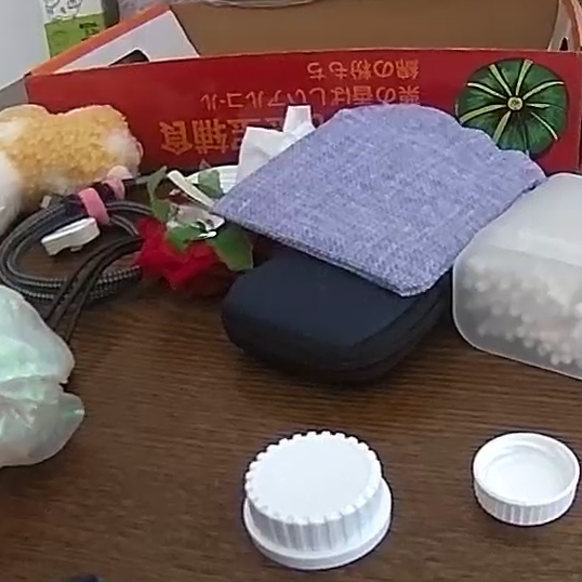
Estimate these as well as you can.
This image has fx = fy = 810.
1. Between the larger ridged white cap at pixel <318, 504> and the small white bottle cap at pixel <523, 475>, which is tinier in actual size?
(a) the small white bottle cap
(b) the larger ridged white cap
a
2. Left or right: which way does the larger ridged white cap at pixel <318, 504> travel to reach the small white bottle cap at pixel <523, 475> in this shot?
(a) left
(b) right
b
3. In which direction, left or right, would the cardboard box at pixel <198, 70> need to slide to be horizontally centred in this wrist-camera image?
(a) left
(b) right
b
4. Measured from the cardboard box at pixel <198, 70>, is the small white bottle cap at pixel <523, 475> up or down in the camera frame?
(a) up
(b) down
b
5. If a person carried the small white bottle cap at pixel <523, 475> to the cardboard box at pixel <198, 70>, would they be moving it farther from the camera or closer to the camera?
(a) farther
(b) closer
a
